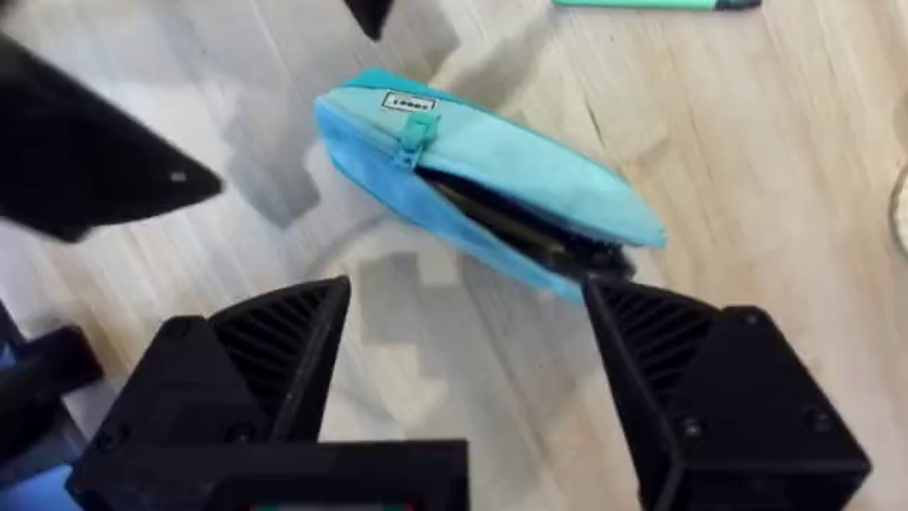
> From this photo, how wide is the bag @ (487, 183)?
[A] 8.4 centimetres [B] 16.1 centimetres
A
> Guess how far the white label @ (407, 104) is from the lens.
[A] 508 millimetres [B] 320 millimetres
B
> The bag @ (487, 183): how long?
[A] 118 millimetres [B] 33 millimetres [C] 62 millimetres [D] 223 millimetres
D
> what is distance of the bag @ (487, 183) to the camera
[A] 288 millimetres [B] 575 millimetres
A
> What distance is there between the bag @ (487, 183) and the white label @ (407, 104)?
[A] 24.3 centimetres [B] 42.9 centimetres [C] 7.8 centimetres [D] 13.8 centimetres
C
